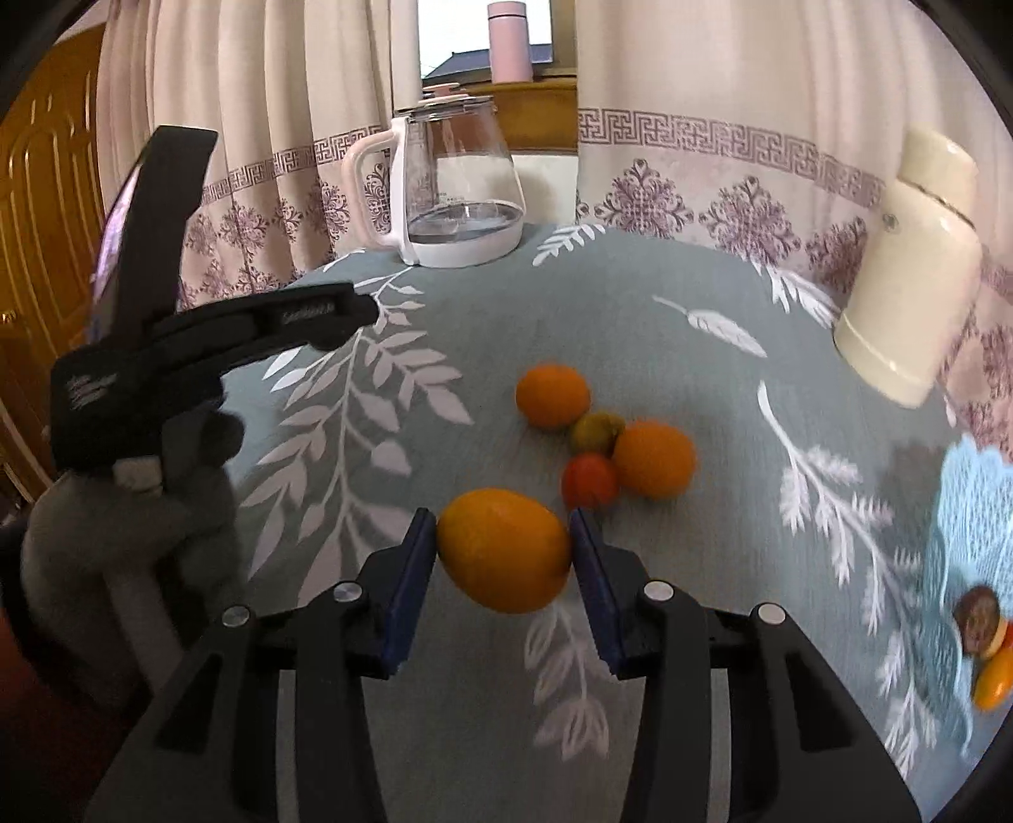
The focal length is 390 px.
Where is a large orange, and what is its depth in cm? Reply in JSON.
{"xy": [504, 549], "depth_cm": 10.6}
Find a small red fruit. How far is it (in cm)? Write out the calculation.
Location: (589, 484)
Opposite edges: (561, 483), (617, 478)
Apparent size = sqrt((617 - 561)^2 + (483 - 478)^2) = 56 px
Actual size: about 2.6 cm
Depth = focal length * actual size / apparent size = 390 * 2.6 / 56 = 18.1 cm
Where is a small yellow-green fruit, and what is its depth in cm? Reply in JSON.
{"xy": [596, 432], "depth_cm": 18.7}
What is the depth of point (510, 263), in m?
0.39
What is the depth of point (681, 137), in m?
0.37
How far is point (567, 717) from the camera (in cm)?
10.9
